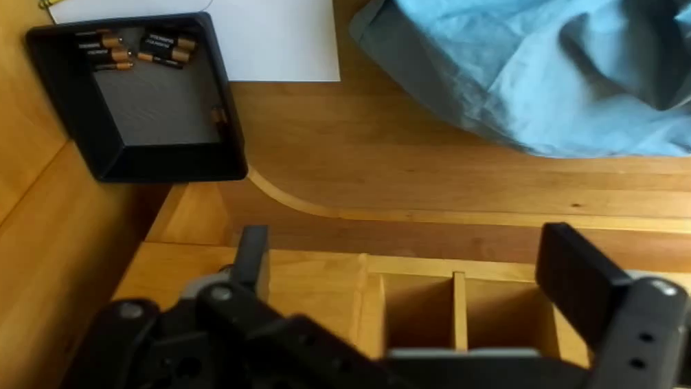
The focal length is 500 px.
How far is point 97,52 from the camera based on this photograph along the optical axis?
18.17 inches

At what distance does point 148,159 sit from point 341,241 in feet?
0.815

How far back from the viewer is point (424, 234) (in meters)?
0.605

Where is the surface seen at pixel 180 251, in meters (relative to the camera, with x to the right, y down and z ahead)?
(-0.146, 0.051, 0.441)

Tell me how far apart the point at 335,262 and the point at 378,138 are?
6.70 inches

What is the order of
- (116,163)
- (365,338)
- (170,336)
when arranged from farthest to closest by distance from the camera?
(116,163) > (365,338) > (170,336)

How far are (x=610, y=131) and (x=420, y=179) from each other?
0.212m

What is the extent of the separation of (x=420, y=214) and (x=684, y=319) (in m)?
0.492

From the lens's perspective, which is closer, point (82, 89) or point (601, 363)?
point (601, 363)

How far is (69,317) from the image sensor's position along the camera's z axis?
1.619ft

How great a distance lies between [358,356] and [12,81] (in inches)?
18.38

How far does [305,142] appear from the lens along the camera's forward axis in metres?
0.547

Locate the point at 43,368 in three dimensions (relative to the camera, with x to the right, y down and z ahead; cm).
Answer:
(-28.5, 16.4, 46.4)

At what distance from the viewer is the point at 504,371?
0.095m

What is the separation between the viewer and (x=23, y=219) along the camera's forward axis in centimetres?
43.5

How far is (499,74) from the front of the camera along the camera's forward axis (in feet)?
1.119

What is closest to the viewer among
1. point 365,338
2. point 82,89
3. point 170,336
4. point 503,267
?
point 170,336

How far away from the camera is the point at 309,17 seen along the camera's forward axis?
0.436m

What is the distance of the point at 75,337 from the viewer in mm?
503

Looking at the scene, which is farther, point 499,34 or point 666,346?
point 499,34

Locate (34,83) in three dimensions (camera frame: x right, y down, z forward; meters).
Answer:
(-0.291, -0.104, 0.451)

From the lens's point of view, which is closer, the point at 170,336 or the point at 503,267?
the point at 170,336

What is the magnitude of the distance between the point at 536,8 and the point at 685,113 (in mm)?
143
